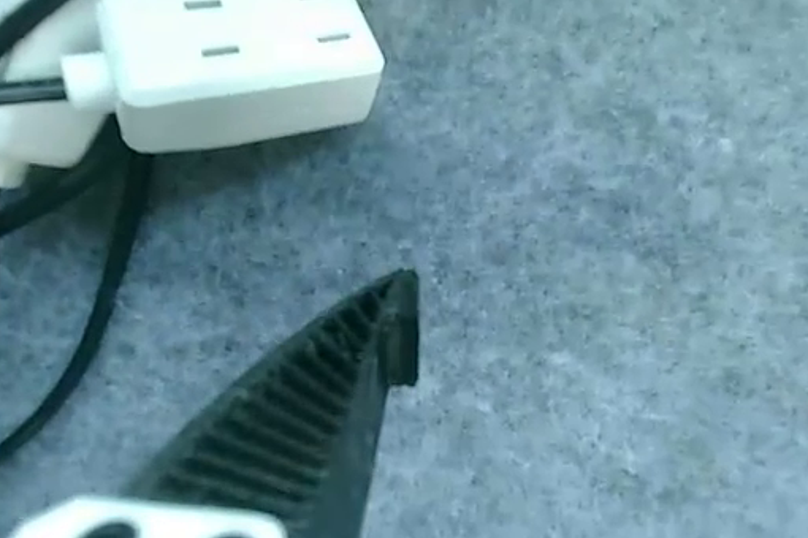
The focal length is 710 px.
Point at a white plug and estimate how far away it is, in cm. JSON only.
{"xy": [230, 60], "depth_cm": 13.3}
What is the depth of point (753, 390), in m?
0.16
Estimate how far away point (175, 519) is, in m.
0.07
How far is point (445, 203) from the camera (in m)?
0.16
